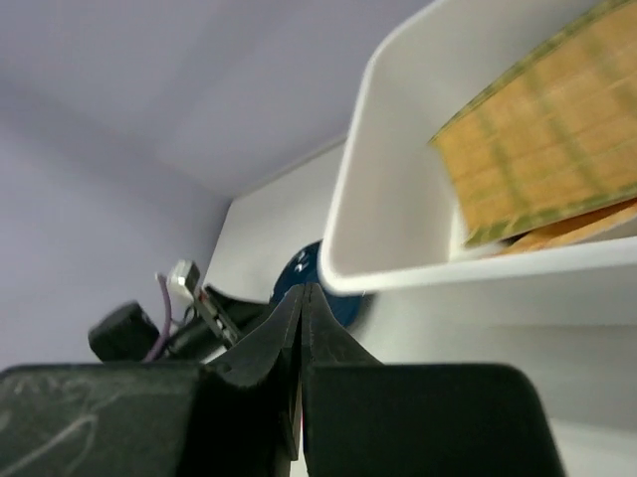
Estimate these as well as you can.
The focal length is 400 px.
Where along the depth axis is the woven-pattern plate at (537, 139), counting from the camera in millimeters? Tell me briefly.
283 millimeters or so.
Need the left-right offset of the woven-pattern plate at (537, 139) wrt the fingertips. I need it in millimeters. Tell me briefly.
164 millimeters to the right, more or less.
